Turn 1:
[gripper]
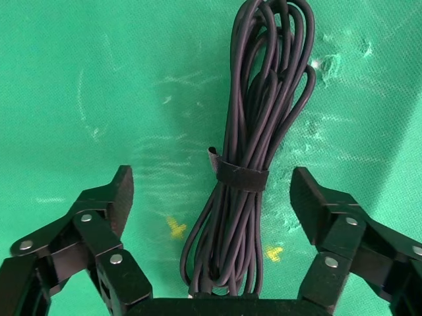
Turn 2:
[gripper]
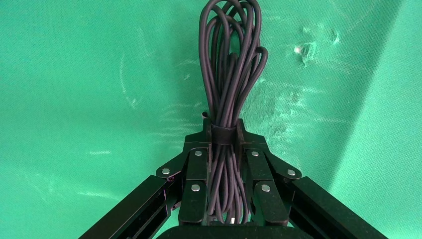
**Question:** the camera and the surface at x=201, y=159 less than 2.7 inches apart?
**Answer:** No.

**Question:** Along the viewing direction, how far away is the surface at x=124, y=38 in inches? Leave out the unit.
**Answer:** 6.4

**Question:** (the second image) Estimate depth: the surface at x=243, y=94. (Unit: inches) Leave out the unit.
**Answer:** 5.7

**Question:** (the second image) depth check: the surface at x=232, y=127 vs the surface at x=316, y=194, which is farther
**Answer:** surface at x=232, y=127

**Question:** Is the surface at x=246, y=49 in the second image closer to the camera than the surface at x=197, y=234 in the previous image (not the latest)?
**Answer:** Yes.

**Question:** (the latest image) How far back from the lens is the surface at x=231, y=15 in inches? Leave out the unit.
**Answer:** 5.7

